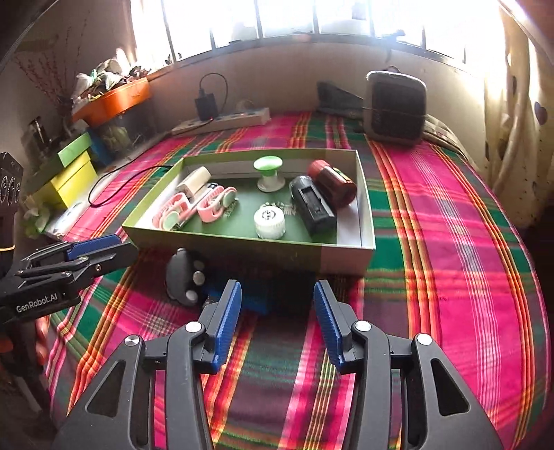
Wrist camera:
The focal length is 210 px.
Q1. How far from the surface at (x=420, y=167) is the surface at (x=198, y=238)? Answer in cm.
A1. 32.3 centimeters

Q2. Report the depth value at the surface at (x=420, y=167). Answer in cm.
A2. 26.5 centimeters

Q3. Has the surface at (x=109, y=339) got more than 32 centimeters of space between it and the camera?
A3. No

Q4. From this vantage point, how far off is the surface at (x=256, y=380)? Answer in cm.
A4. 11.6 centimeters

Q5. Between the surface at (x=109, y=339) and the surface at (x=292, y=99), how far is it? Answer in cm.
A5. 60.1 centimeters

Q6. The surface at (x=292, y=99) vs the surface at (x=198, y=238): is the first one nearer the camera?
A6. No

Q7. Depth estimate for the surface at (x=364, y=205), please. Answer in cm.
A7. 18.0 centimeters

Q8. Taking depth into account, what's the distance between the surface at (x=423, y=160) and the surface at (x=256, y=380)? Answer in cm.
A8. 37.7 centimeters

